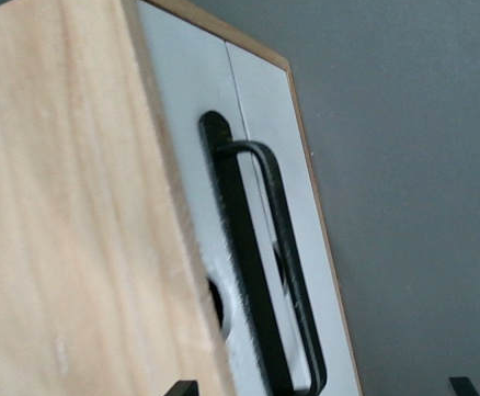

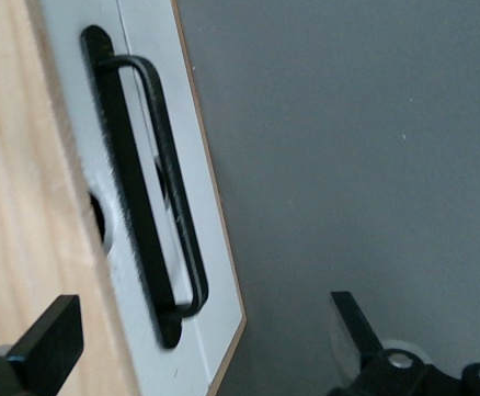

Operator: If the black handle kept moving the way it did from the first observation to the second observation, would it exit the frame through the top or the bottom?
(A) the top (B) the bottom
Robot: (A)
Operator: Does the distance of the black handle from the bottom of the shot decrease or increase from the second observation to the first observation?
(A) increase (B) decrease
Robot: (B)
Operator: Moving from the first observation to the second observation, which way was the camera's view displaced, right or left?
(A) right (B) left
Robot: (A)
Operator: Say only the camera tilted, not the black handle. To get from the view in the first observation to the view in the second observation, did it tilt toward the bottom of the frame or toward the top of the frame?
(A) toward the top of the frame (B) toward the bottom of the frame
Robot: (B)
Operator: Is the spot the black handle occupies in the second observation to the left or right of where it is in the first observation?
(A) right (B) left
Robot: (B)
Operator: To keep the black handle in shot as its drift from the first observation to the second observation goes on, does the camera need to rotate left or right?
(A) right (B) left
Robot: (B)
